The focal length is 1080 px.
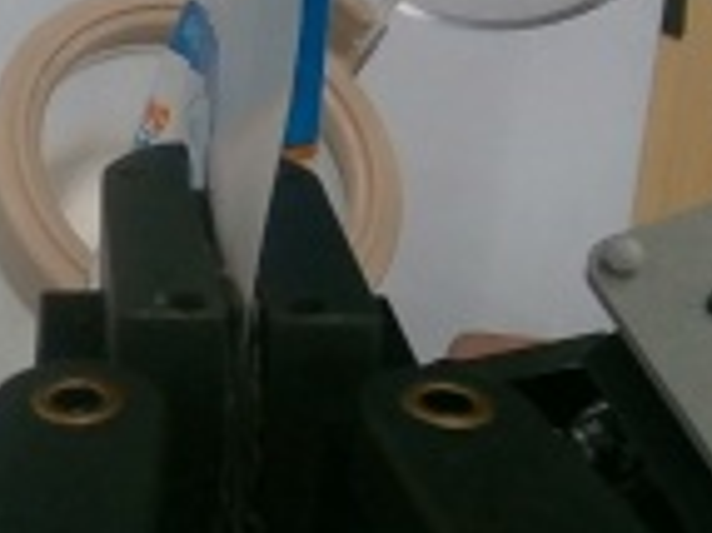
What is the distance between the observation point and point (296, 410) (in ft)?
0.287

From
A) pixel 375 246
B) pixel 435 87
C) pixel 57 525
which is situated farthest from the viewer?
pixel 435 87

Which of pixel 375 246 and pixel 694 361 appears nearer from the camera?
pixel 694 361

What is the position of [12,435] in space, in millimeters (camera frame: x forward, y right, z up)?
(72, -24, -12)

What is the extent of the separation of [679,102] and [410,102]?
121 millimetres

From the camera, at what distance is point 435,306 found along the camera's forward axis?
325mm

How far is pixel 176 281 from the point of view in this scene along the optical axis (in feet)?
0.298

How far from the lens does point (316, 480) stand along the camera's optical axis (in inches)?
3.51

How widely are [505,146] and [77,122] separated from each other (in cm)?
19.2

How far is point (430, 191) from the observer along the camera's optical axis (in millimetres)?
344

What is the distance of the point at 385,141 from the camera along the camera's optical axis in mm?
219

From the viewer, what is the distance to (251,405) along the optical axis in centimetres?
9.0

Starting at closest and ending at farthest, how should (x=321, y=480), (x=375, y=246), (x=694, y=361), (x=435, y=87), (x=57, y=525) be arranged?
(x=57, y=525)
(x=321, y=480)
(x=694, y=361)
(x=375, y=246)
(x=435, y=87)

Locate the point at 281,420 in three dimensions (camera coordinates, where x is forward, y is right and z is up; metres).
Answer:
(0.087, -0.006, -0.012)

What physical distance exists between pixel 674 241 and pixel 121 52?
0.105 m

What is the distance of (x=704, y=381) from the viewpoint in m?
0.167

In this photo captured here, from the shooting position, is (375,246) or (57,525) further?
(375,246)

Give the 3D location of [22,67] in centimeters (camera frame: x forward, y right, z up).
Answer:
(19.1, -6.1, 3.7)

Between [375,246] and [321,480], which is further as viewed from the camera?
[375,246]

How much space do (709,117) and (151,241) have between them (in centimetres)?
36.9

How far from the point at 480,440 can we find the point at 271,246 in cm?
2.9

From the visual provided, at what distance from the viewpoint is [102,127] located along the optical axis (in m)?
0.203

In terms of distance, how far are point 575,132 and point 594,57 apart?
0.036 metres
